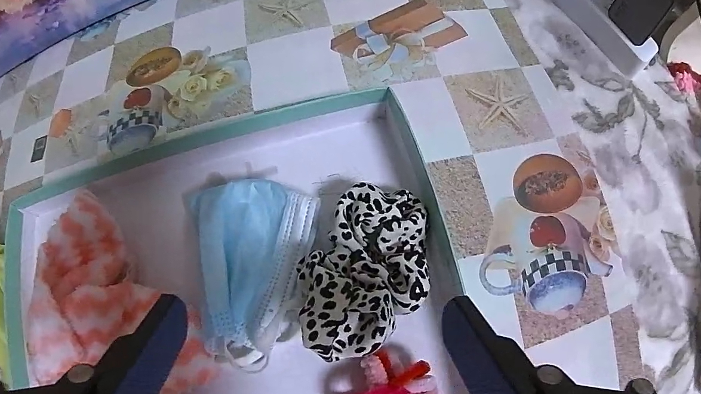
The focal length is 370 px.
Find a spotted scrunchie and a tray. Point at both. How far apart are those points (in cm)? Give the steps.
Spotted scrunchie: at (365, 254), depth ≈ 17.9 cm
Tray: at (415, 159), depth ≈ 19.1 cm
Gap in the image plane ≈ 5.7 cm
Depth gap = 19.1 - 17.9 = 1.2 cm
Total distance = √(gap in the image plane² + depth gap²) = √(5.7² + 1.2²) = 5.8 cm
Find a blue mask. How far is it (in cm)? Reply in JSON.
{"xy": [245, 248], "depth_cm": 18.6}
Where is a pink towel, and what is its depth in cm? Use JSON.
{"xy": [78, 272], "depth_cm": 16.7}
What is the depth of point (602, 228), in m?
0.18
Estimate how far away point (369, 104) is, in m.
0.21
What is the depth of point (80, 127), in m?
0.27
